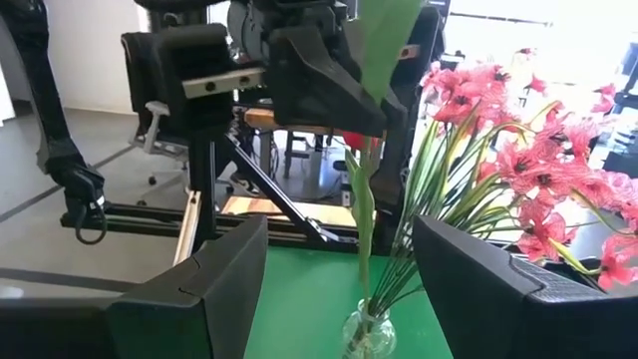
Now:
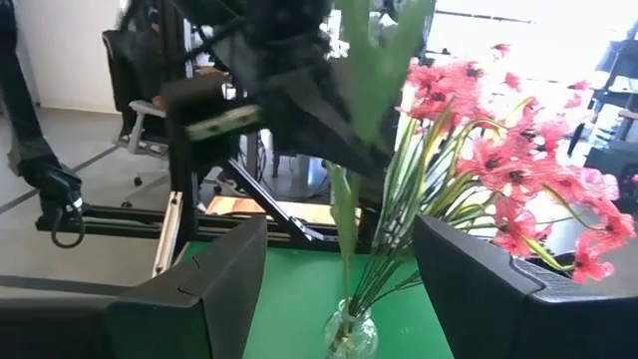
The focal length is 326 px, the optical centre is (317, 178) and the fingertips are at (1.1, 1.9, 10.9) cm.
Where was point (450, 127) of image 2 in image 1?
[473, 130]
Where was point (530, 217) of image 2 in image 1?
[559, 220]
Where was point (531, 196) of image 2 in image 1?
[559, 200]
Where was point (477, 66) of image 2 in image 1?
[503, 70]
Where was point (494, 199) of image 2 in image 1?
[519, 202]
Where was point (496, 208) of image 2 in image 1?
[522, 211]
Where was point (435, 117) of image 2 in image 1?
[460, 120]
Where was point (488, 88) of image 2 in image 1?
[515, 92]
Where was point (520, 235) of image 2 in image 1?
[548, 238]
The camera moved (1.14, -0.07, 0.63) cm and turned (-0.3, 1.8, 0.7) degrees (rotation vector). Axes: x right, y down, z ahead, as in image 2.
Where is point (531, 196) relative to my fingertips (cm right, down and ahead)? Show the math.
Match in image 1: (559, 200)
Lens distortion: small
Without the rotation = (559, 200) rotated by (0.3, -1.8, -0.7) degrees = (544, 195)
Disparity in x = 544 - 531 = 13 px
Pixels from centre = 544 - 317 = 227 px
Depth = (focal length * move right - pixels from centre * move ahead) / disparity = (326 * 1.14 - 227 * 0.63) / 13 = (371.64 - 143.01) / 13 = 228.63 / 13 = 17.6 cm
Right of the camera = (x - centre x) * depth / focal length = (531 - 317) * 17.6 / 326 = 11.6 cm
Down from the camera = (y - centre y) * depth / focal length = (196 - 178) * 17.6 / 326 = 1.0 cm
Offset = (right, down, depth) - fingertips = (11.6, 1.0, 17.6) - (1.1, 1.9, 10.9) = (10.5, -0.9, 6.7) cm
Between the fingers? no
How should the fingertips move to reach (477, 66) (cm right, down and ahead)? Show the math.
Match in image 1: (503, 70)
Lens distortion: small
Without the rotation = (503, 70) rotated by (0.3, -1.8, -0.7) degrees = (489, 68)
Disparity in x = 489 - 477 = 12 px
Pixels from centre = 489 - 317 = 172 px
Depth = (focal length * move right - pixels from centre * move ahead) / disparity = (326 * 1.14 - 172 * 0.63) / 12 = (371.64 - 108.36) / 12 = 263.28 / 12 = 21.9 cm
Right of the camera ≈ 10.9 cm
Down from the camera ≈ -7.7 cm
Offset = (right, down, depth) - fingertips = (10.9, -7.7, 21.9) - (1.1, 1.9, 10.9) = (9.8, -9.6, 11.0) cm
Between the fingers? no
